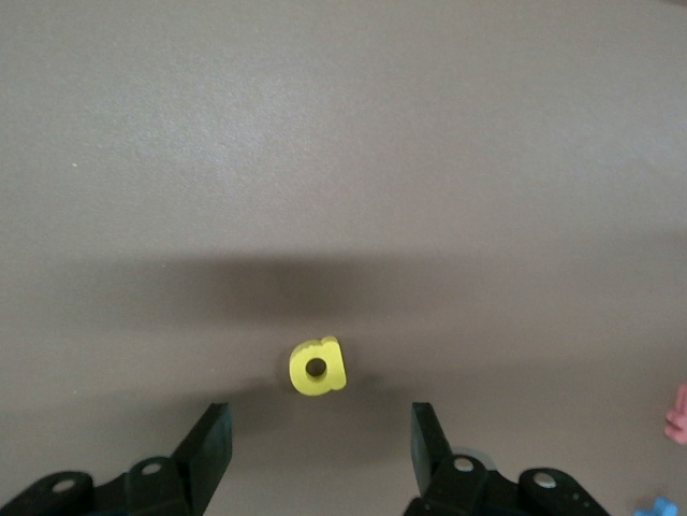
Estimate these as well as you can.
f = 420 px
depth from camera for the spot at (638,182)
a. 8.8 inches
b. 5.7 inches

a

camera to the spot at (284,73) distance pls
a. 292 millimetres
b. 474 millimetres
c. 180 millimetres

c

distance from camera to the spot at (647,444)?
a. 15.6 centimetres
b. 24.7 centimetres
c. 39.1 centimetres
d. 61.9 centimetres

b

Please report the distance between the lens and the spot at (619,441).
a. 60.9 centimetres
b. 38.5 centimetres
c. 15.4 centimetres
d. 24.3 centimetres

d

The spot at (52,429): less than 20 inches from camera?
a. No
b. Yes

b

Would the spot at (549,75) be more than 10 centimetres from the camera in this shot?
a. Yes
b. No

a

